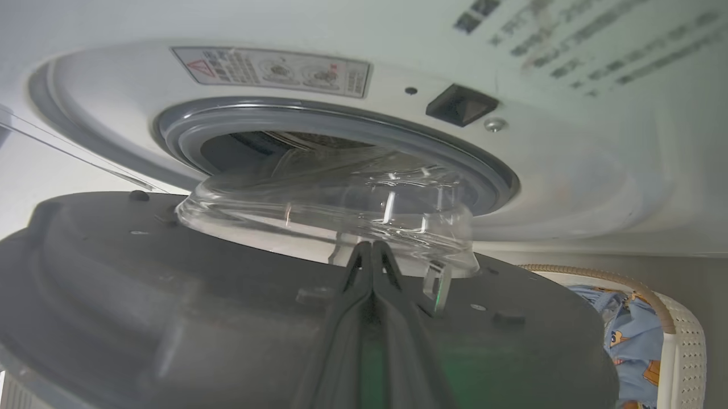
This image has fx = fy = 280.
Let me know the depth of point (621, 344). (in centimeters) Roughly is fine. 35
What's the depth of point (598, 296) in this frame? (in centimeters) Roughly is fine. 40
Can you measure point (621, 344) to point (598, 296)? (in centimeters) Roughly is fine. 7
